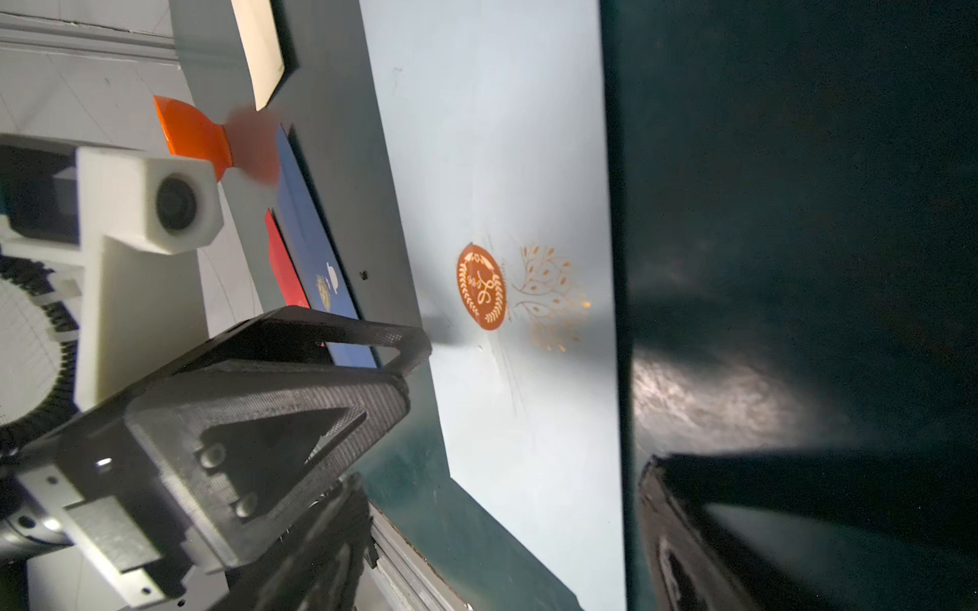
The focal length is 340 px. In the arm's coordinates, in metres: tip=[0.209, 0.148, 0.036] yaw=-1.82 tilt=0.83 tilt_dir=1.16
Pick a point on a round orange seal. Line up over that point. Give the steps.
Round orange seal: at (477, 272)
Going straight down, the gripper lands at: (566, 439)
Gap right in the image ≈ -0.043 m
Gap up in the image ≈ 0.045 m
Image right, in the arm's axes = (cos(yaw), sin(yaw)) = (cos(-1.82), sin(-1.82)) = (-0.247, -0.969)
Image up, in the arm's axes = (-sin(yaw), cos(yaw)) = (0.969, -0.247)
Move = gap right × image right + gap up × image up = -0.043 × (-0.247, -0.969) + 0.045 × (0.969, -0.247) = (0.054, 0.031) m
Target = tip + move = (0.209, 0.148) + (0.054, 0.031) = (0.263, 0.179) m
Length of the move = √(0.054² + 0.031²) = 0.062 m
Already lined up (within 0.02 m)? 0.062 ≥ 0.02, so no
